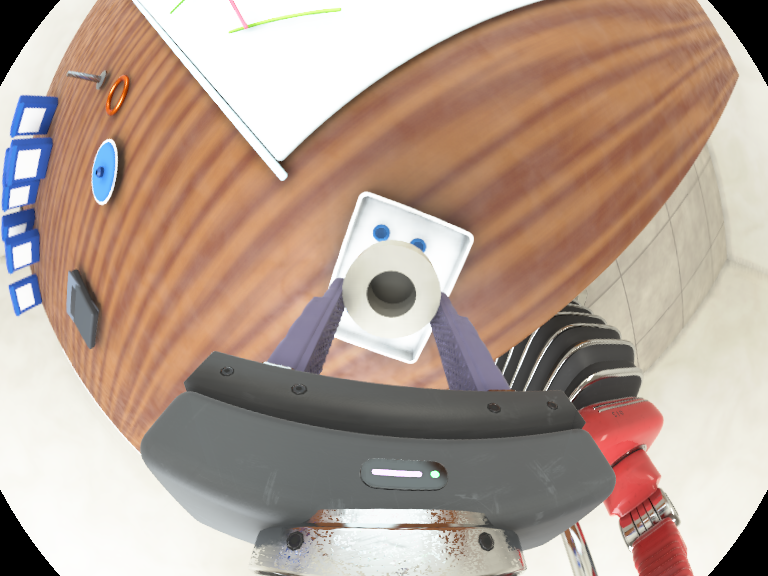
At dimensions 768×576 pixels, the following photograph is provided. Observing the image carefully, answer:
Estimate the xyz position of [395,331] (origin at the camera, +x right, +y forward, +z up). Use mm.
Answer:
(8, 186, -31)

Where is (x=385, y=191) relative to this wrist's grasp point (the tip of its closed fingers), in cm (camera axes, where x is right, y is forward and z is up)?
(-0.3, 4.8, 10.8)

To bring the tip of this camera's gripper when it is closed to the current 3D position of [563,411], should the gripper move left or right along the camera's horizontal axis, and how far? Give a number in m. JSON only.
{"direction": "right", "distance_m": 0.057}

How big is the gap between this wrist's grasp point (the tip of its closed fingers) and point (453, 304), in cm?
11.1

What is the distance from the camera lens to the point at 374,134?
0.237m

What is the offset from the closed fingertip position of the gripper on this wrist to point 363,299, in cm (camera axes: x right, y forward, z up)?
(-1.8, -2.8, 0.1)

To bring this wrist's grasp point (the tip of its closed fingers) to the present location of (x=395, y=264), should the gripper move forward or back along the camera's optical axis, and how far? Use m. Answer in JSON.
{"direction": "back", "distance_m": 0.037}

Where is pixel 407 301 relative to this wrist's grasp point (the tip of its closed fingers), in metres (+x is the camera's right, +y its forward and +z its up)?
(0.014, -0.009, -0.002)

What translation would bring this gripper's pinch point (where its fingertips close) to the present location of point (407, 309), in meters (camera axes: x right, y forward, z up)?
(0.013, -0.023, -0.007)

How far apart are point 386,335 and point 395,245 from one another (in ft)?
0.215

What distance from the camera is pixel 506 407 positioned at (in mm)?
70

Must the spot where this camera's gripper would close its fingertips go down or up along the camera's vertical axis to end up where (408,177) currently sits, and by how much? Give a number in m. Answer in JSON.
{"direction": "up", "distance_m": 0.121}

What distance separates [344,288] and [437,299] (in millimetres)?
64

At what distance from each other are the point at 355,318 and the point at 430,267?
0.064 meters

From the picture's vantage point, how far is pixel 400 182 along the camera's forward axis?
252mm

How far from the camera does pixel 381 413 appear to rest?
0.064 metres

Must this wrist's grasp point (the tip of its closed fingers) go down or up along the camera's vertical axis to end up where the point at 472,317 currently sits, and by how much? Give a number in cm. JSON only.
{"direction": "down", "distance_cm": 2.6}

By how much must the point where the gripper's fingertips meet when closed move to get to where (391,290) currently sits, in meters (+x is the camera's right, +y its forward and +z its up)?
(0.002, -0.004, 0.007)

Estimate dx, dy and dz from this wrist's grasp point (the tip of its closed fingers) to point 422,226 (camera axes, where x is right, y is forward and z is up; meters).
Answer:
(0.035, 0.053, 0.072)

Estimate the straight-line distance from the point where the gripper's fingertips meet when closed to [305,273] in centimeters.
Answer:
12.6
